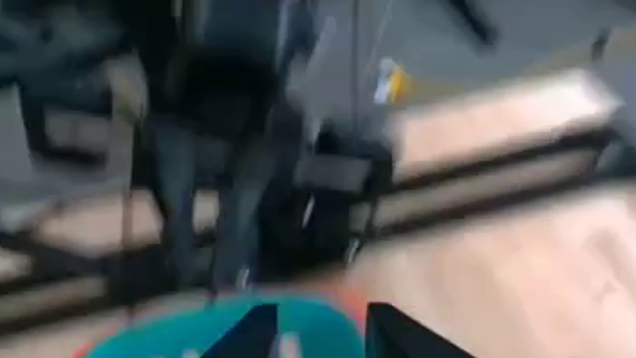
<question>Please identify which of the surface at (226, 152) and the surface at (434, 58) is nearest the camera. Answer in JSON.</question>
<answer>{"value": "surface at (226, 152)"}</answer>
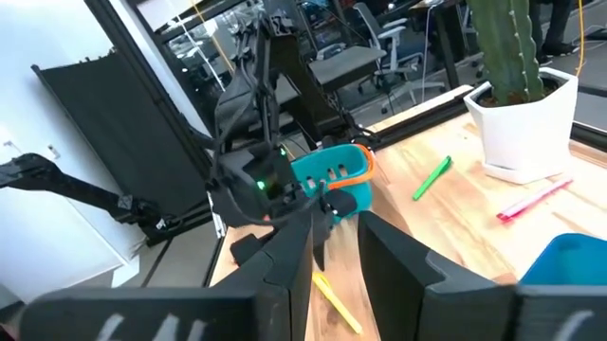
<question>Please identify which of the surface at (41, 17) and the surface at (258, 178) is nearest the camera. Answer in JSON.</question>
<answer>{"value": "surface at (258, 178)"}</answer>
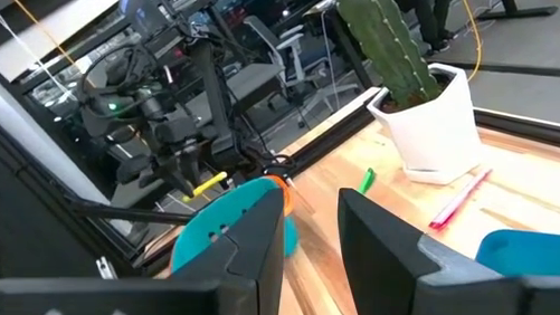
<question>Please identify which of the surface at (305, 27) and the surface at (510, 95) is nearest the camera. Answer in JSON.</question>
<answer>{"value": "surface at (510, 95)"}</answer>
